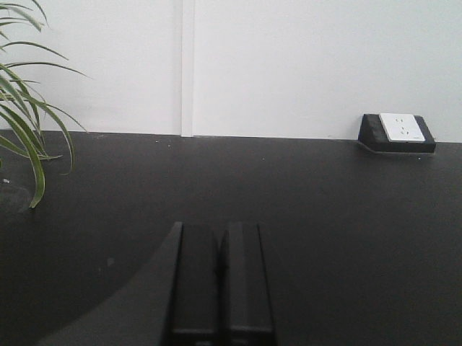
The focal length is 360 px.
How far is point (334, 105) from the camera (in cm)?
86.8
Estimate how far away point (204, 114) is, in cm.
85.1
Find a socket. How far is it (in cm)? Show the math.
Location: (399, 130)
Edges: (383, 127), (419, 127)
Apparent size = 419 - 383 = 36 px
Real size ≈ 8.9 cm
Depth = focal length * real size / apparent size = 360 * 8.9 / 36 = 89.0 cm
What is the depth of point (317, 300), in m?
0.360
